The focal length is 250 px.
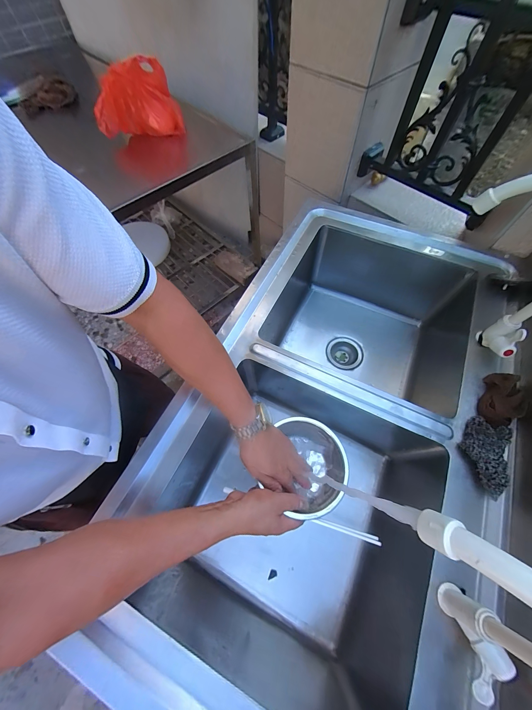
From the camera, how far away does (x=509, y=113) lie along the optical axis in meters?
0.54

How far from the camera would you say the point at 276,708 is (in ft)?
0.99

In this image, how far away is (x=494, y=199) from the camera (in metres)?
0.32

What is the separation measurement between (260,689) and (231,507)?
221 millimetres

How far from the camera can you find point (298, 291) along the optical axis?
34.80 inches

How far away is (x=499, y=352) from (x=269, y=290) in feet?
1.49

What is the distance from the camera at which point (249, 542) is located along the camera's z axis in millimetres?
568

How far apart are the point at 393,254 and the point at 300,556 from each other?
78.1 centimetres

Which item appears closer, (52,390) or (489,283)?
(52,390)

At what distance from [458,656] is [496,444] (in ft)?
0.92

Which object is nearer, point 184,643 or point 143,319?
point 143,319

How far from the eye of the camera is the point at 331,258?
31.57 inches

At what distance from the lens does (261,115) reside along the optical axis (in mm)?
1187

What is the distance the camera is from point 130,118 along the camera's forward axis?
0.78 m

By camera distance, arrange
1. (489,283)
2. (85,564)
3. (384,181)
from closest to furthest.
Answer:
(85,564)
(489,283)
(384,181)

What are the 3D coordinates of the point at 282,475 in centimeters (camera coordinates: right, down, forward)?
(2.7, 19.1, 39.3)

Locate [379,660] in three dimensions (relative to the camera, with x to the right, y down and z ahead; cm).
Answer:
(20.7, 55.7, 45.1)

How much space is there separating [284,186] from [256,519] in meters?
1.23

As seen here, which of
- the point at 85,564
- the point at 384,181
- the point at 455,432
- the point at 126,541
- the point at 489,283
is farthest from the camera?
the point at 384,181

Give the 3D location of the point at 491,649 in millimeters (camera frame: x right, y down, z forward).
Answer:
(257, 334, 281)

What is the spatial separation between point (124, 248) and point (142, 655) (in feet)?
1.61

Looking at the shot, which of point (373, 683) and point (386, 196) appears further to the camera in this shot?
point (386, 196)

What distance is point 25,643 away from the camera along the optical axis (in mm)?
202
